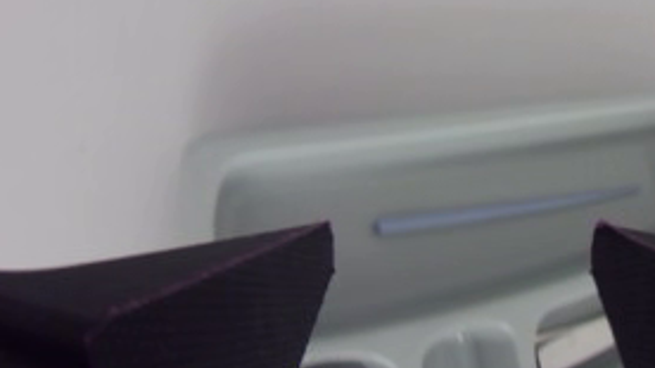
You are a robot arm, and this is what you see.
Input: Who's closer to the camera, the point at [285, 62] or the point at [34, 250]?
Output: point at [34, 250]
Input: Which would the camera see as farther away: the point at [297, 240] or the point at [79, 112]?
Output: point at [79, 112]
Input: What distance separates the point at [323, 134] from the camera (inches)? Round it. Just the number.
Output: 8
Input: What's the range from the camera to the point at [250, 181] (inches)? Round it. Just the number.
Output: 9
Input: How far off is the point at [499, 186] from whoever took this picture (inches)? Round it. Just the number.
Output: 11
